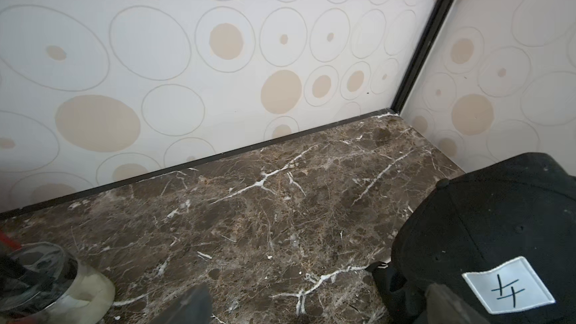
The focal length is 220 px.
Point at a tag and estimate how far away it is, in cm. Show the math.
Position in the image: (509, 289)
Opposite edges: (501, 264), (515, 311)
Size in pixels = √((515 − 501)² + (311 − 264)²) = 49 px
Physical size ≈ 4.0 cm
Distance from the camera = focal length × physical size ÷ size in pixels = 220 × 4.0 ÷ 49 = 18.0 cm
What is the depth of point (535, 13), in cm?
46.1
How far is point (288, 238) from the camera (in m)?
0.402
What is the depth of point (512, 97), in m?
0.529
